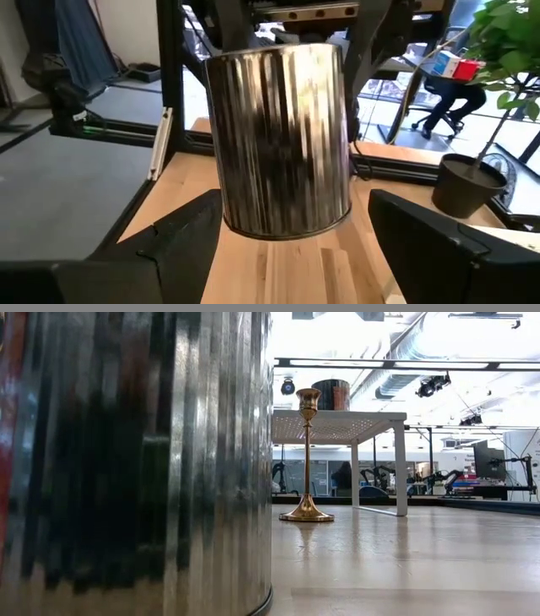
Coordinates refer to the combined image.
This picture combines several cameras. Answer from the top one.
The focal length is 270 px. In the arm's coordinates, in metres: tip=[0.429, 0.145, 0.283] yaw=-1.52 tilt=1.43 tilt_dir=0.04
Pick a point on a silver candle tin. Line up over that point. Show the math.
Silver candle tin: pixel (278, 139)
Going straight down, the gripper lands at: (299, 212)
Error right in the picture ≈ -0.011 m
Error up in the picture ≈ 0.011 m
Picture right, in the arm's axes = (cos(yaw), sin(yaw)) = (cos(-1.52), sin(-1.52)) = (0.051, -0.999)
Picture up, in the arm's axes = (-sin(yaw), cos(yaw)) = (0.999, 0.051)
Move = error right × picture right + error up × picture up = -0.011 × (0.051, -0.999) + 0.011 × (0.999, 0.051) = (0.010, 0.012) m
Goal = tip + move = (0.429, 0.145) + (0.010, 0.012) = (0.439, 0.157) m
Length of the move = √(0.010² + 0.012²) = 0.016 m
Already lined up (within 0.02 m)? 0.016 < 0.02, so yes
